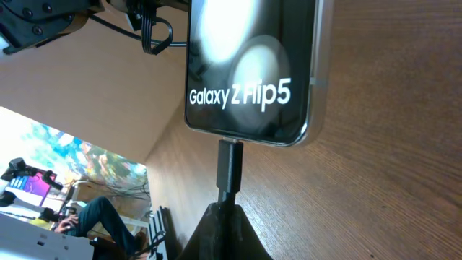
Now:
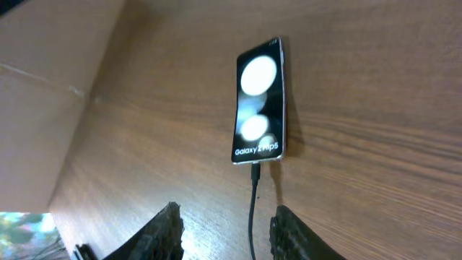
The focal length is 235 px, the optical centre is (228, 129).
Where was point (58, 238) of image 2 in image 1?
[145, 183]
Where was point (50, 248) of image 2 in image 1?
[138, 188]
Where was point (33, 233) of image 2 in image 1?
[129, 171]
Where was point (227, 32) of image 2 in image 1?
[374, 35]
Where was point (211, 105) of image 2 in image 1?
[331, 119]
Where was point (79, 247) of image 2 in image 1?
[162, 208]
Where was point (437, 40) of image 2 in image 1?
out of view
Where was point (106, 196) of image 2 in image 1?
[193, 172]
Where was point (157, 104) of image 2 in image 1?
hidden
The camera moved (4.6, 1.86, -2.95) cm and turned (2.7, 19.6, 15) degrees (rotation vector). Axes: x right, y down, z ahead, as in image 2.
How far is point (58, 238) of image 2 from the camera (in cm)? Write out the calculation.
In image 1: (145, 183)
Lens distortion: small
Corrected for the turn = (145, 183) rotated by (-2.7, -19.6, -15) degrees = (60, 243)
Disparity in y = 243 - 238 = 5 px, too small to triangulate
Depth ≈ 208.5 cm
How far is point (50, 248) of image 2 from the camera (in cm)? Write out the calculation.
In image 1: (138, 188)
Lens distortion: small
Corrected for the turn = (138, 188) rotated by (-2.7, -19.6, -15) degrees = (52, 252)
Disparity in y = 252 - 248 = 4 px, too small to triangulate
Depth ≈ 200.5 cm
